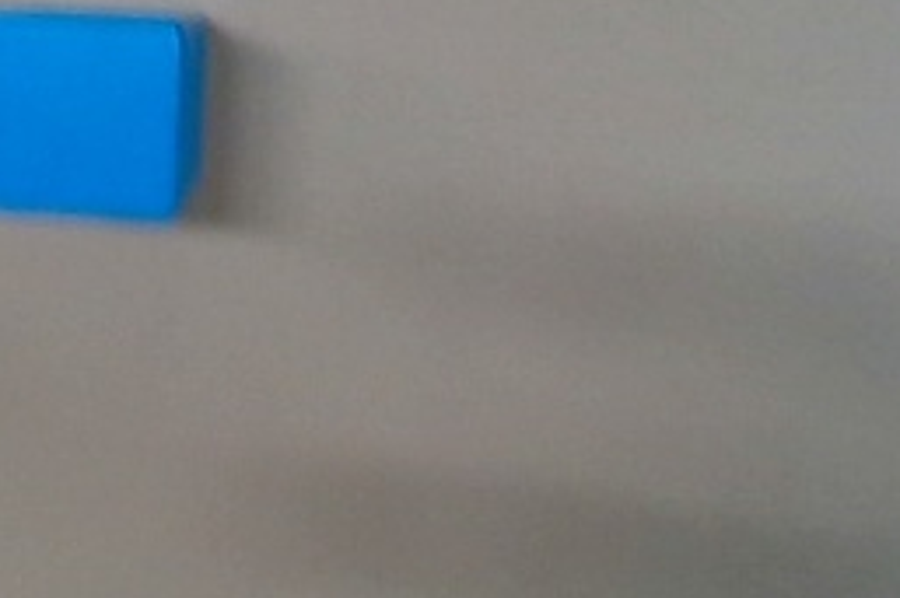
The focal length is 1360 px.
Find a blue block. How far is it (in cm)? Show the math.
Position in the image: (89, 96)
Edge pixels: (92, 12), (92, 215)
Size in pixels = 215 - 12 = 203 px
Physical size ≈ 4.9 cm
Distance from the camera = focal length * physical size / size in pixels = 1360 * 4.9 / 203 = 32.8 cm
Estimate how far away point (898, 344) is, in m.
0.370
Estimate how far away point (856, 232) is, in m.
0.365
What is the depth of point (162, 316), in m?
0.383
